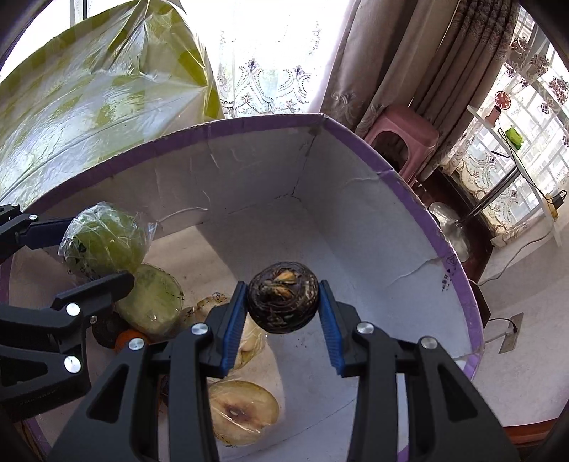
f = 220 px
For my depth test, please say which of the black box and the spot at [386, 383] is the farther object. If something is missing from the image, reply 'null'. null
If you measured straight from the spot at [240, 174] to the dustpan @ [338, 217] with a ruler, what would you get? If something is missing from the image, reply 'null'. null
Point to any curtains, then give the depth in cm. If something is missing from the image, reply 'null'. [391, 60], 56.2 cm
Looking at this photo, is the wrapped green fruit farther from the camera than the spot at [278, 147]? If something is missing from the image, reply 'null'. no
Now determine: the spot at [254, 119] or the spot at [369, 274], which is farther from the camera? the spot at [369, 274]
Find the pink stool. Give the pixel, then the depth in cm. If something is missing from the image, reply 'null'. [417, 137], 74.1 cm
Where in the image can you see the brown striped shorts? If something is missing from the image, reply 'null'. null
